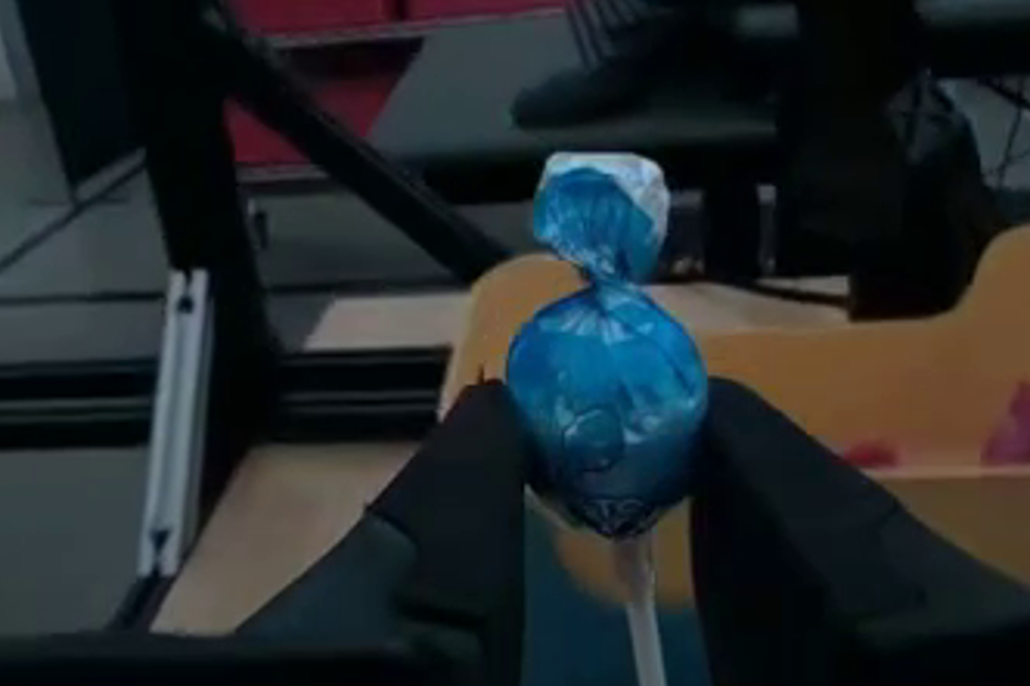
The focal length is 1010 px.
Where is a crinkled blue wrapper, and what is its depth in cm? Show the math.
Position in the image: (603, 367)
Edges: (553, 176), (644, 527)
Span in pixels = sqrt((644 - 553)**2 + (527 - 176)**2) = 363 px
Real span ~ 3.6 cm
Distance = focal length * real span / span in pixels = 1010 * 3.6 / 363 = 10.0 cm
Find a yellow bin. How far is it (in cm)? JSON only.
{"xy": [901, 386], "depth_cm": 47.7}
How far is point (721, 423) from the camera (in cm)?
9.4
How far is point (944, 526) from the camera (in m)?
0.296
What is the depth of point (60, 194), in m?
3.679
